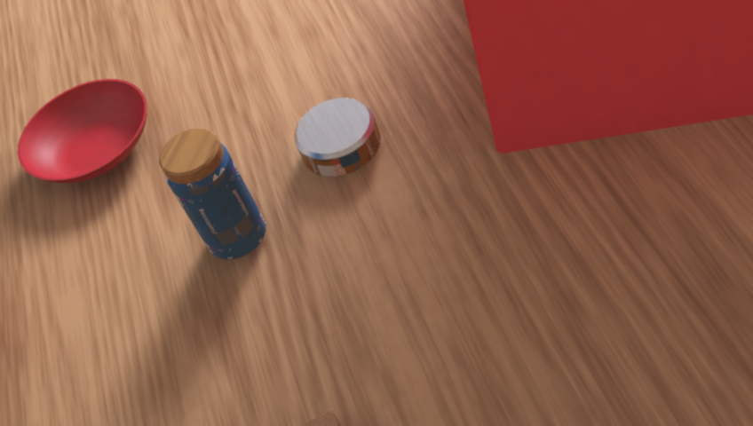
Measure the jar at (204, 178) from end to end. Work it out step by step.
Physical span ~ 13.4 cm
Endpoints: (177, 135), (249, 251)
Apparent span = sqrt((249 - 177)**2 + (251 - 135)**2) = 137 px
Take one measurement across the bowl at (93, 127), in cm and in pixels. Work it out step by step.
Physical span ~ 15.3 cm
Endpoints: (20, 164), (146, 101)
Apparent span = sqrt((146 - 20)**2 + (164 - 101)**2) = 141 px
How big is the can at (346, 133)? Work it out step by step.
Physical span ~ 8.2 cm
Endpoints: (299, 151), (376, 123)
Apparent span = sqrt((376 - 299)**2 + (151 - 123)**2) = 82 px
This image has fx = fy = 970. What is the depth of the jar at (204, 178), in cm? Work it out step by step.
Distance = focal length * physical span / apparent span = 970 * 13.4 / 137 = 94.9 cm
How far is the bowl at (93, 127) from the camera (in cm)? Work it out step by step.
Distance = focal length * physical span / apparent span = 970 * 15.3 / 141 = 105.3 cm
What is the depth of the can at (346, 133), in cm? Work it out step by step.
Distance = focal length * physical span / apparent span = 970 * 8.2 / 82 = 97.0 cm
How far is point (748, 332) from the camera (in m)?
0.774
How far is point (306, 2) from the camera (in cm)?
118.9
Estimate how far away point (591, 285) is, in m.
0.837
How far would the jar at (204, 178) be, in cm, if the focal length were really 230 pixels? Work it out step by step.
Distance = focal length * physical span / apparent span = 230 * 13.4 / 137 = 22.5 cm
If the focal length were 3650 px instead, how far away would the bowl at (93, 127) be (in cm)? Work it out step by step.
Distance = focal length * physical span / apparent span = 3650 * 15.3 / 141 = 396.1 cm
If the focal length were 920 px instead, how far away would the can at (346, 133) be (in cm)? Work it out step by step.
Distance = focal length * physical span / apparent span = 920 * 8.2 / 82 = 92.0 cm
